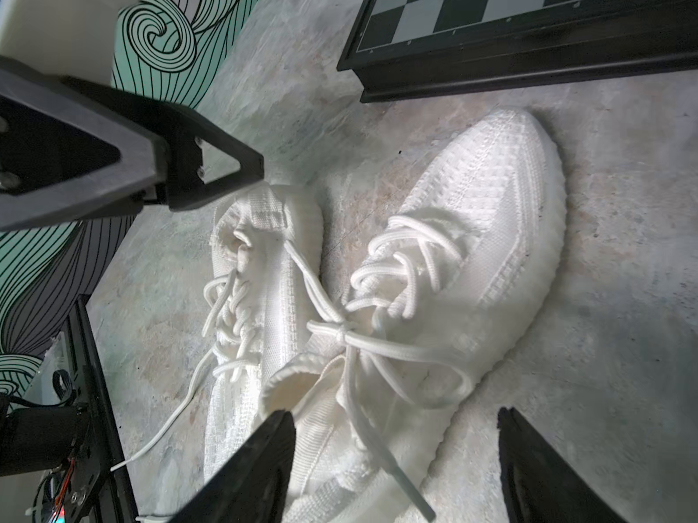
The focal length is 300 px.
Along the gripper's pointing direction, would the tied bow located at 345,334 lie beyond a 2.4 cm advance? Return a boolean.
true
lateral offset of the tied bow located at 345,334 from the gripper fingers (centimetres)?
left: 1.9
